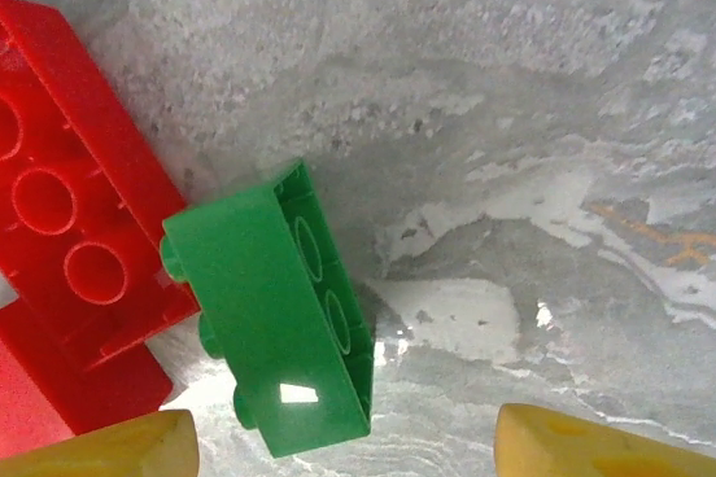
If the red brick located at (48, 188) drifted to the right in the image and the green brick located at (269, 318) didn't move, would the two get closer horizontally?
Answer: yes
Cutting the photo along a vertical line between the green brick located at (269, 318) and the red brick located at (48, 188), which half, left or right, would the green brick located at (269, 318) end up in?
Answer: right
